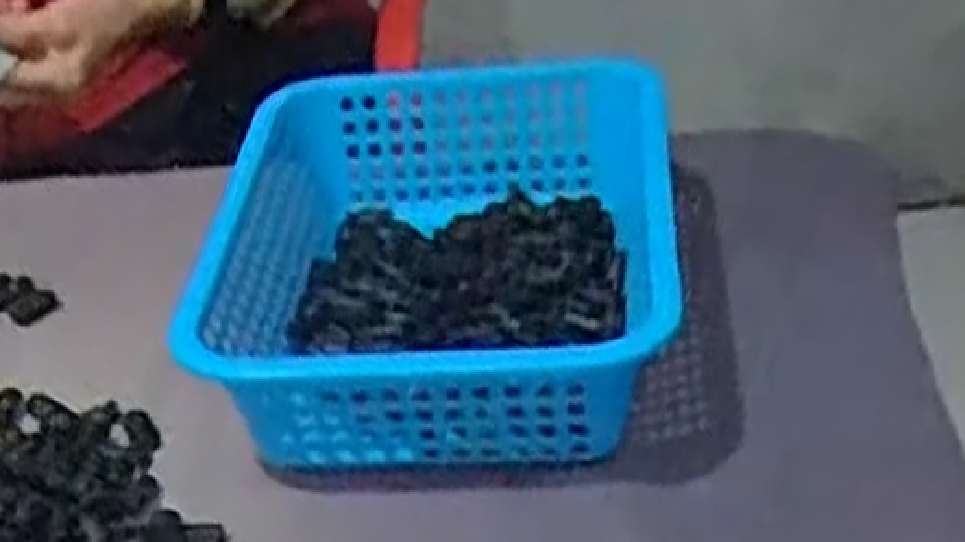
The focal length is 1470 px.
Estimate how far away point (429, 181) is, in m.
0.693
